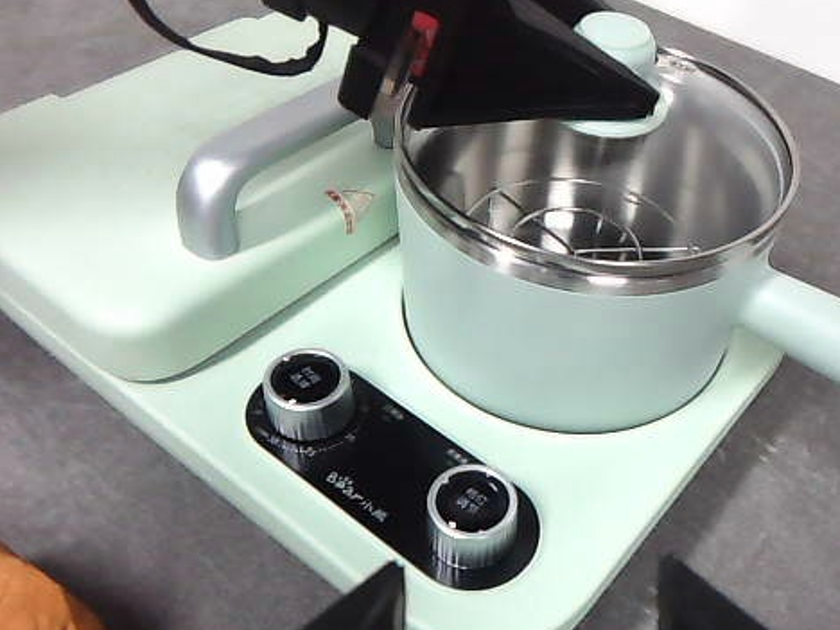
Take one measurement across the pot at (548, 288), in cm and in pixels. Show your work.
Actual size ≈ 15.0 cm
Edge pixels: (677, 53), (684, 402)
Apparent size = √((684 - 677)² + (402 - 53)²) = 349 px
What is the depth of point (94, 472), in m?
0.37
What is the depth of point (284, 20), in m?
0.47
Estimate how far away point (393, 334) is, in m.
0.36
